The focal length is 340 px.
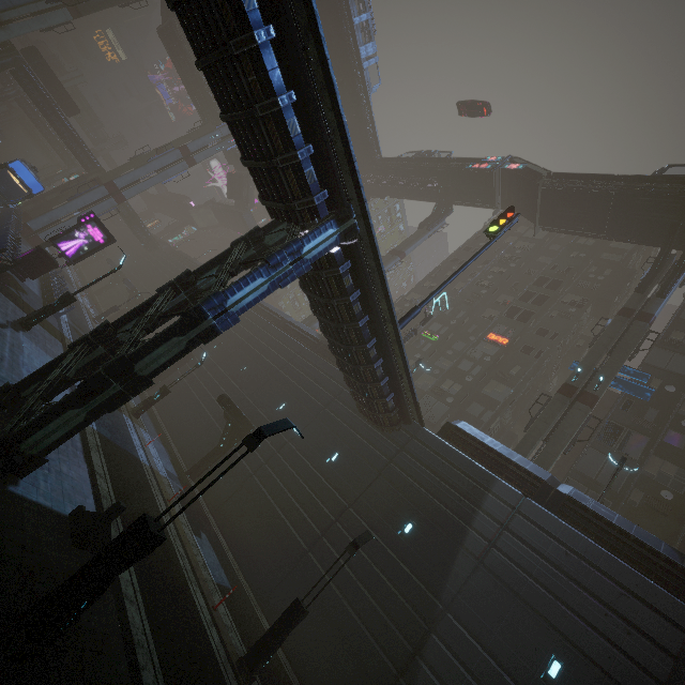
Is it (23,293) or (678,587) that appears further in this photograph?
(23,293)

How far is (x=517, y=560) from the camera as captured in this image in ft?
46.4

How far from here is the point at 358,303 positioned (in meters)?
13.8

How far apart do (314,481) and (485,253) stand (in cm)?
4148

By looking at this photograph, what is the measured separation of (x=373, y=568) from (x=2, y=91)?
3648 inches

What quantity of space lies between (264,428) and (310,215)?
7.18m

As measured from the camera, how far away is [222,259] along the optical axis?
12250mm

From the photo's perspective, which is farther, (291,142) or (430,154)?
(430,154)

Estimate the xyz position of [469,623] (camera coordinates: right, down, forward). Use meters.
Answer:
(4.96, 10.99, 13.40)

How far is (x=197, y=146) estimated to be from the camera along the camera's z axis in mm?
40031

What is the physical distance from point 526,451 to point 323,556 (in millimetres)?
13721

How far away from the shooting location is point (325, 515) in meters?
17.8

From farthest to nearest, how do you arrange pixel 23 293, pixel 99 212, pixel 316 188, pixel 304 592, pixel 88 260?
pixel 88 260 > pixel 99 212 > pixel 23 293 > pixel 304 592 > pixel 316 188

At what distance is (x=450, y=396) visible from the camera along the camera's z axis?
105 feet

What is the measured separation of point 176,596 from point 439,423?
24.4 m

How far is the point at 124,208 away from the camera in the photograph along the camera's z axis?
52906 mm

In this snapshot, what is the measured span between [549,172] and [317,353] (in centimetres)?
2733

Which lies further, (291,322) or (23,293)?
(291,322)

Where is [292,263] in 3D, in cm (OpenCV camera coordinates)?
(-163, -258, 1123)

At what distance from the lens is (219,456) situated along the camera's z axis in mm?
22406

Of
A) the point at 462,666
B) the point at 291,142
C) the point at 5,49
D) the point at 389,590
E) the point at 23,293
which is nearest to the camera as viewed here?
the point at 291,142

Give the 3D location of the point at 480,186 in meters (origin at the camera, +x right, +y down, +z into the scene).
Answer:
(16.18, -18.32, 40.28)

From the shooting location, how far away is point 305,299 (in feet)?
238
